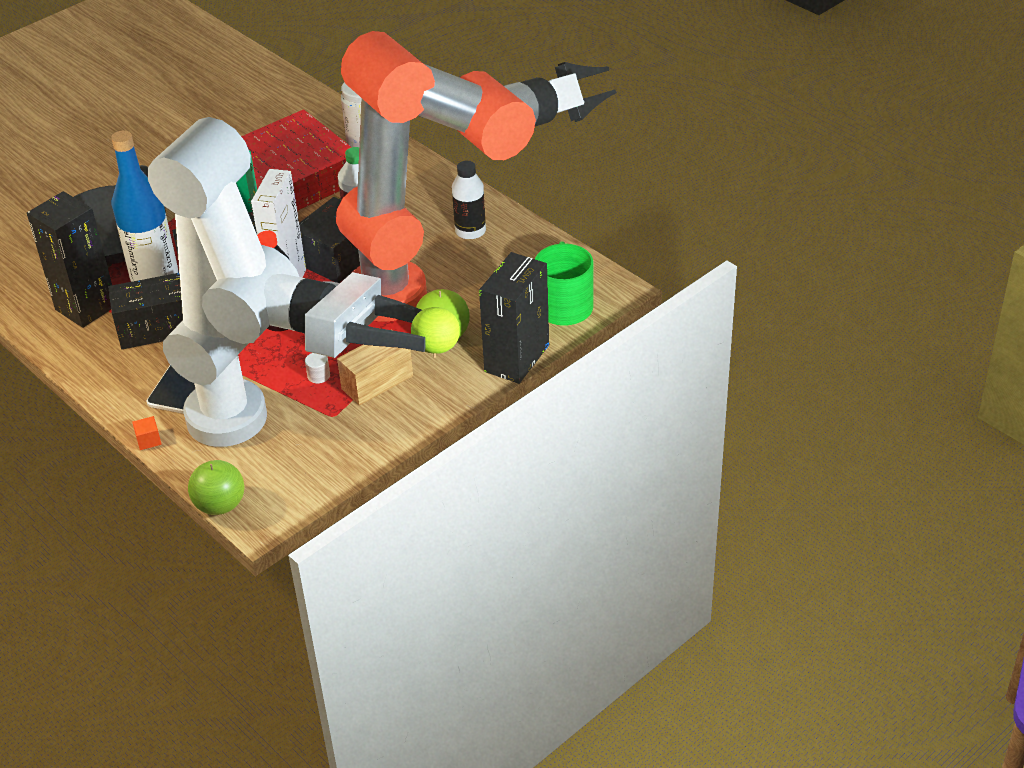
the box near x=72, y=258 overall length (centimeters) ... 21
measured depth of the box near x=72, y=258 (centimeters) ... 249
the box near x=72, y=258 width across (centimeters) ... 9
